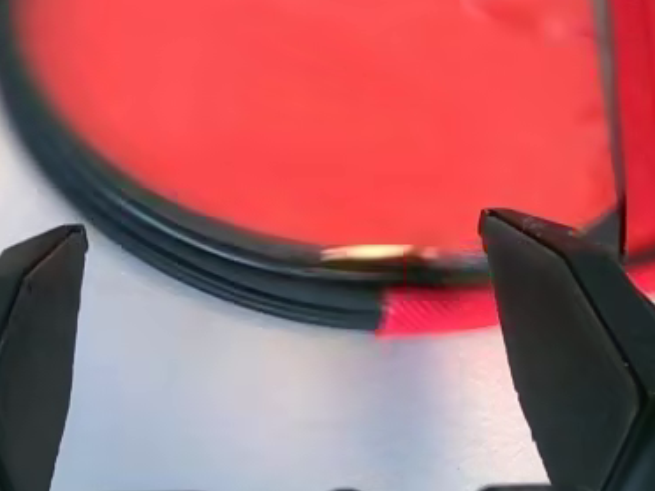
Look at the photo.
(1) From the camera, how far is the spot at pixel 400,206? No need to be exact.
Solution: 171 millimeters
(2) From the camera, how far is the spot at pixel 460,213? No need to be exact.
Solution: 173 millimeters
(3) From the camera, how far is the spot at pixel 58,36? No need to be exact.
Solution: 175 millimeters
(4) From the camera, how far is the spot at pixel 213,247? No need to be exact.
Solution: 156 millimeters
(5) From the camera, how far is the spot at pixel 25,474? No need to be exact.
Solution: 84 millimeters
